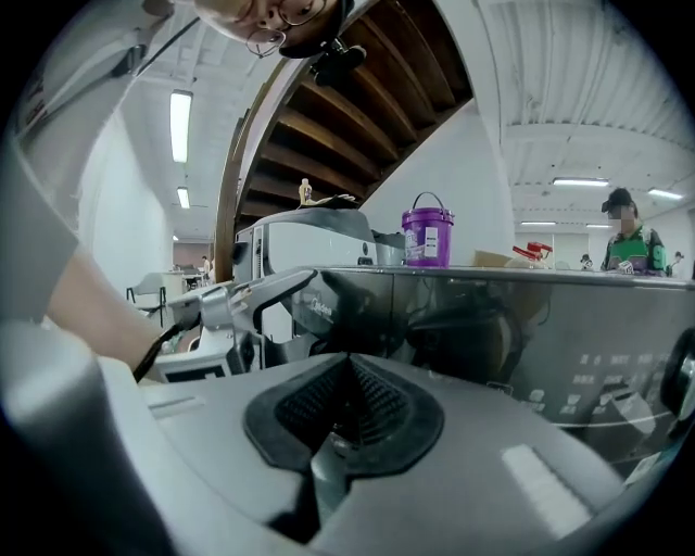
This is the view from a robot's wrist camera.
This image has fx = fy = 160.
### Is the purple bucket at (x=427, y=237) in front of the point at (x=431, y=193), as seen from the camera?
Yep.

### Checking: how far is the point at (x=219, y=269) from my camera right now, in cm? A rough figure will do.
Looks like 118 centimeters.

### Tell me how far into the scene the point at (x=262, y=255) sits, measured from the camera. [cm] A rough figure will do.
It's about 57 centimeters away.

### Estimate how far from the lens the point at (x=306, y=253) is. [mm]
Somewhere near 516 millimeters.

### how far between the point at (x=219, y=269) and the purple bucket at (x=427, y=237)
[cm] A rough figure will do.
It comes to 153 centimeters.

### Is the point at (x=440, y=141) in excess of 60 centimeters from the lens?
Yep.

